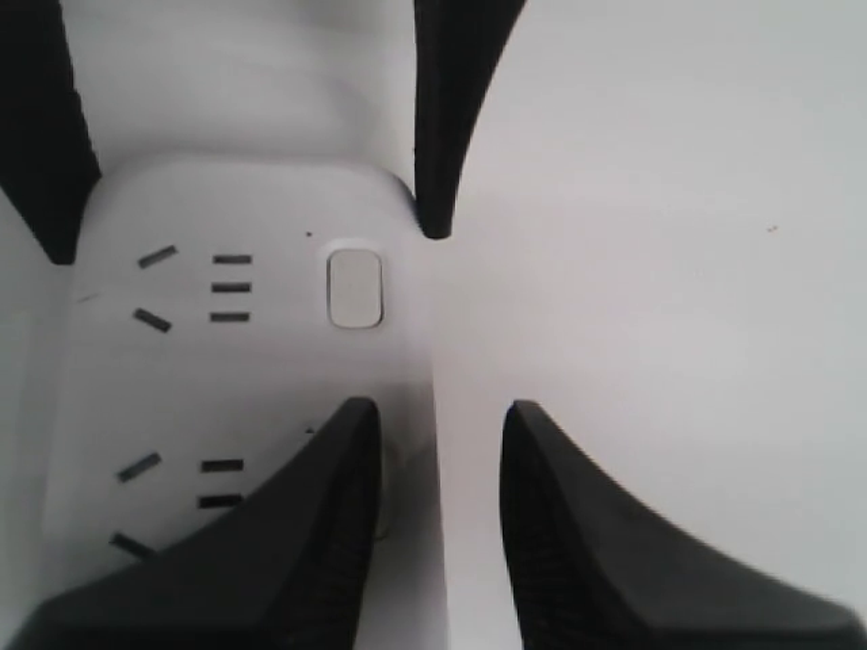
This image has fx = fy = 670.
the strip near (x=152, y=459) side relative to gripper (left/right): left
